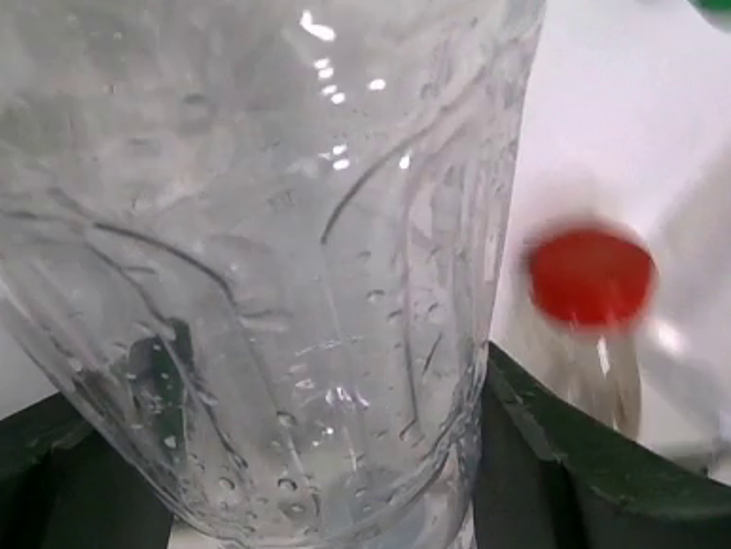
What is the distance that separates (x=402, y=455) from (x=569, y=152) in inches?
5.64

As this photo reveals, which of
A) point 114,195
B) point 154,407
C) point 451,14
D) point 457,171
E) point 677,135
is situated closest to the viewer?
point 154,407

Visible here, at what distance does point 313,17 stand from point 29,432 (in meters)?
0.10

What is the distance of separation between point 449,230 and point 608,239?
0.07 meters

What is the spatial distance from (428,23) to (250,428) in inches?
4.08

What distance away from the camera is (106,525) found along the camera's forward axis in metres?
0.10

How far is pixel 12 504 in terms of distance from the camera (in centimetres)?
7.1

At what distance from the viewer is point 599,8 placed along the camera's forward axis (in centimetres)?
21.0

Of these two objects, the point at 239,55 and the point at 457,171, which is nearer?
the point at 239,55

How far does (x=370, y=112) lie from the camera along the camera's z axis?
17.3cm

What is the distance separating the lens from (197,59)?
0.481 ft

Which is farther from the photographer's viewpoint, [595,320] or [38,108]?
[595,320]

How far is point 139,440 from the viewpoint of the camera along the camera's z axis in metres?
0.11

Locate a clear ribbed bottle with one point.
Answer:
(243, 182)

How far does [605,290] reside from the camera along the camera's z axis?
0.24 meters

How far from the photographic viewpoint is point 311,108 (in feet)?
0.54

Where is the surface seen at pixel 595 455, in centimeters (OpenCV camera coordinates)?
(2.6, 2.1, 8.6)

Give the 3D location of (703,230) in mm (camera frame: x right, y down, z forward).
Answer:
(134, -18, 294)
